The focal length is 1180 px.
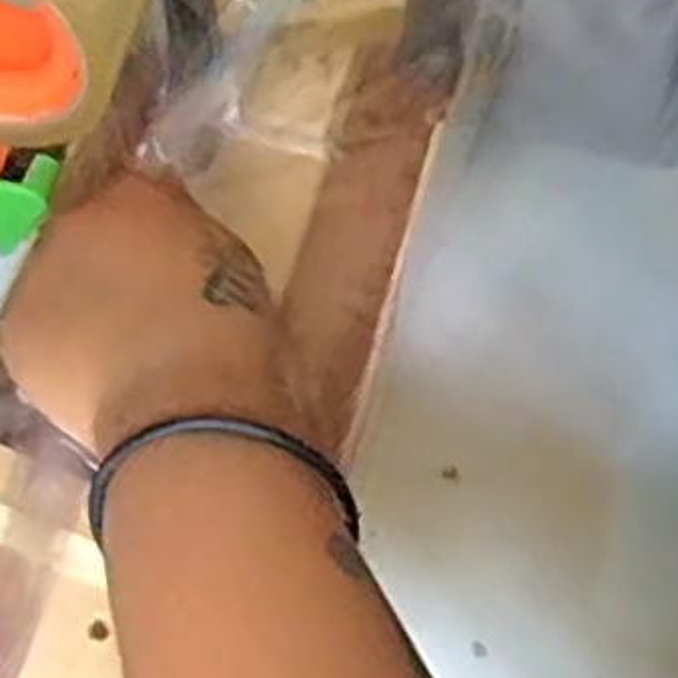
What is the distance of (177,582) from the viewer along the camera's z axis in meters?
0.247

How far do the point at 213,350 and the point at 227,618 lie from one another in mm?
81

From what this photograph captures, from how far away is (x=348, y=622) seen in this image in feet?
0.779

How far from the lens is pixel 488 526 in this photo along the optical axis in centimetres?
52.7

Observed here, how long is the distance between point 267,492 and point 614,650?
28.9 centimetres

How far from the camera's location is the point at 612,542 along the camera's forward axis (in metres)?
0.522

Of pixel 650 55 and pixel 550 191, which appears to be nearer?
pixel 650 55

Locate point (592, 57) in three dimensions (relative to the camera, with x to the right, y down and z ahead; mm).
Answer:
(113, -127, 541)

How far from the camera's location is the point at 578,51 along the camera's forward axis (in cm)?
54.2

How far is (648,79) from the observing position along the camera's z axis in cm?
53.7

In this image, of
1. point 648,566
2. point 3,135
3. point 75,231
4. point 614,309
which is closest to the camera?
point 75,231

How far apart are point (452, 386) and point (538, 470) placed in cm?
5.6

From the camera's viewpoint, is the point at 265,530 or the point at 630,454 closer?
the point at 265,530

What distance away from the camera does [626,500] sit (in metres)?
0.531

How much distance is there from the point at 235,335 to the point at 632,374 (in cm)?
30.4

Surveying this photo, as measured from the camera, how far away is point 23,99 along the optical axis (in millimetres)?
370

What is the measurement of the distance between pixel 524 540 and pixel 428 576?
0.047 metres

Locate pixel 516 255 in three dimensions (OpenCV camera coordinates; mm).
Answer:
(86, -41, 584)

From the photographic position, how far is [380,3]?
45.3 centimetres

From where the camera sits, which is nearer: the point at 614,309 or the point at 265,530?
the point at 265,530

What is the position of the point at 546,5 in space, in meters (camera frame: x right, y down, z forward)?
(0.092, -0.148, 0.533)

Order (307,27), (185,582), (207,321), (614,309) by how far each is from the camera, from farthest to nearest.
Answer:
(614,309), (307,27), (207,321), (185,582)

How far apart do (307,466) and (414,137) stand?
20.3 cm
